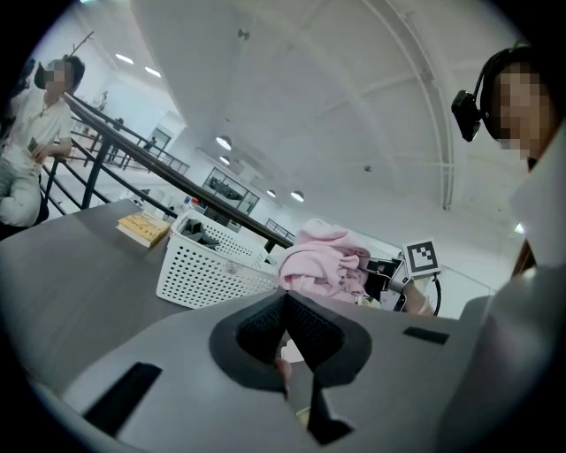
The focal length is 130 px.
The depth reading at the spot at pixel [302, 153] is thirteen feet.
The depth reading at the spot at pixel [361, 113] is six feet.
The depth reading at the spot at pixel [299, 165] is fifteen feet.
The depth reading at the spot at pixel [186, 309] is one foot.
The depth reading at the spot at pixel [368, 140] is eight feet.
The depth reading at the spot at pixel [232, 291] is one foot.
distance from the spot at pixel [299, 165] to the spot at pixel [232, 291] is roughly sixteen feet
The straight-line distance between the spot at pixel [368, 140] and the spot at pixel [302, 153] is seven feet.
